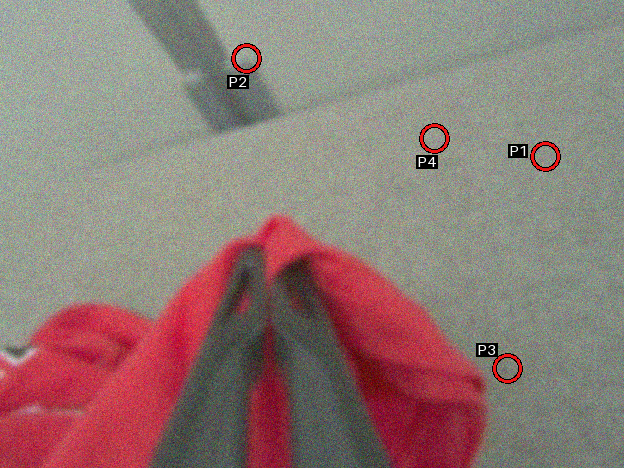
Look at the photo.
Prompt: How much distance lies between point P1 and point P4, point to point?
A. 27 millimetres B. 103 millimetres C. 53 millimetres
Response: C.

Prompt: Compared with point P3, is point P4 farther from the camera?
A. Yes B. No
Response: A.

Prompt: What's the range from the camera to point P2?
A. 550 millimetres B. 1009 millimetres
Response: A.

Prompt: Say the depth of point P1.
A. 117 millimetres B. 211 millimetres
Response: B.

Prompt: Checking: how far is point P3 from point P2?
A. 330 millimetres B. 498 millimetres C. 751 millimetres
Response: B.

